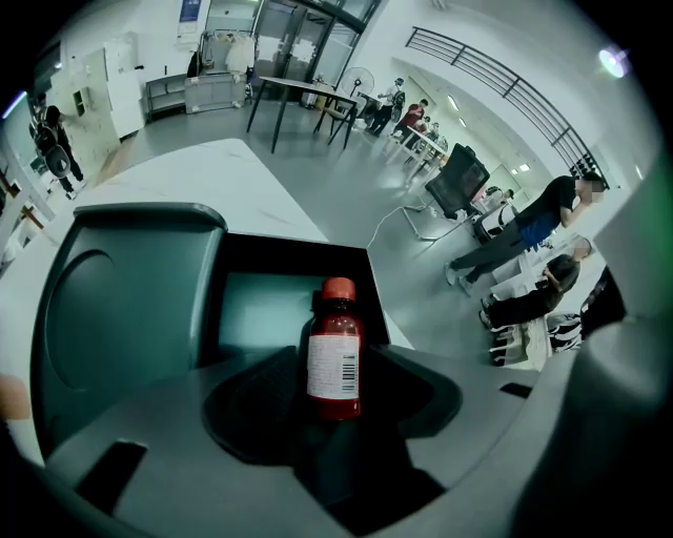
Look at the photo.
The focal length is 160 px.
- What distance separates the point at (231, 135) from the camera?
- roughly 4.6 ft
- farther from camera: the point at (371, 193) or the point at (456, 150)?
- the point at (371, 193)
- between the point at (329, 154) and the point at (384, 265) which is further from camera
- the point at (329, 154)
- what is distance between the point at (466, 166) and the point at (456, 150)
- roughly 0.6 ft
